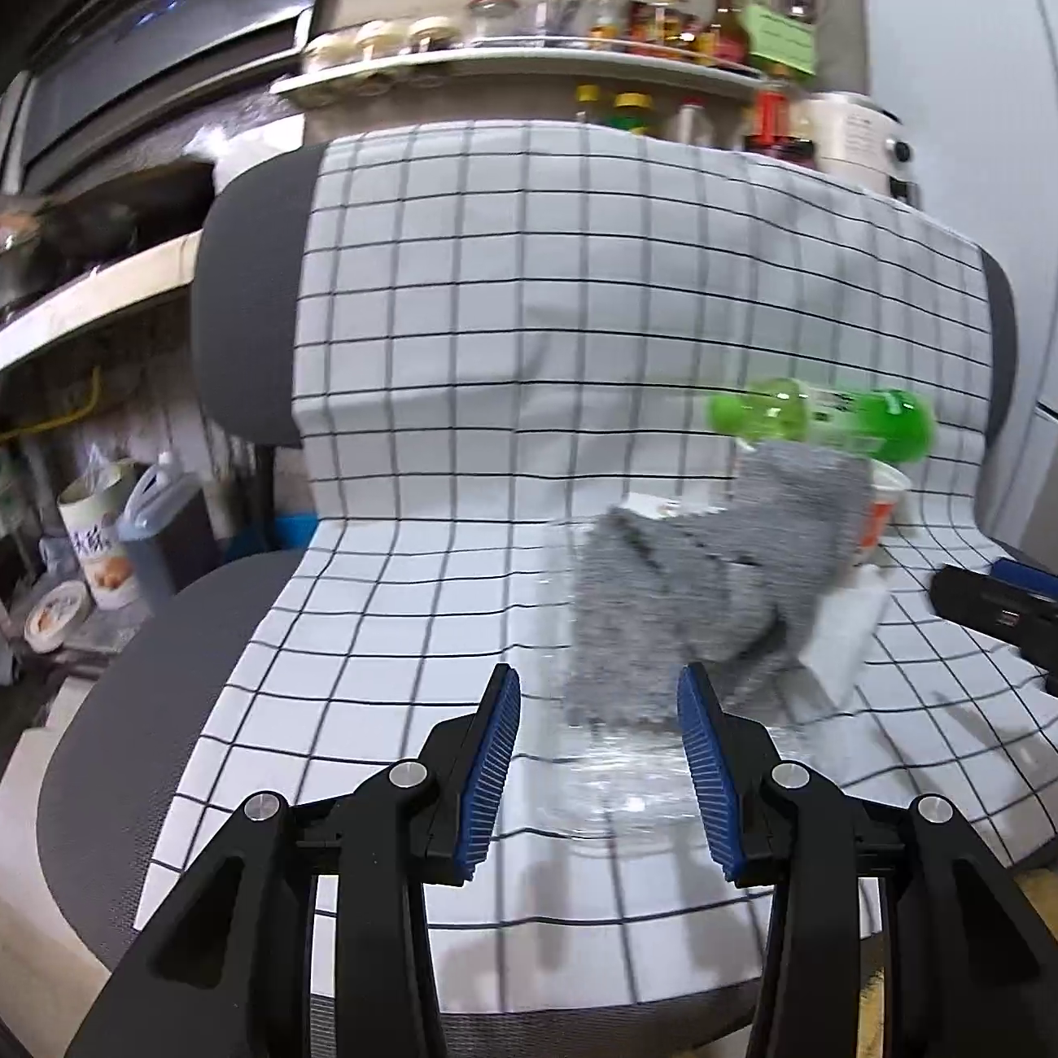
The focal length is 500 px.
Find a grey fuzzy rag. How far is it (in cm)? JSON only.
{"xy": [723, 589], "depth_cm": 20.4}
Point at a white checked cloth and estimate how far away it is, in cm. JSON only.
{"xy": [525, 306], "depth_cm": 32.8}
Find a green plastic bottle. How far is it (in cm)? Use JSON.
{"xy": [882, 424], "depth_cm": 35.6}
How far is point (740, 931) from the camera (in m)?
0.14
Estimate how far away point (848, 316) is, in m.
0.38
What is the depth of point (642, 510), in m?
0.31
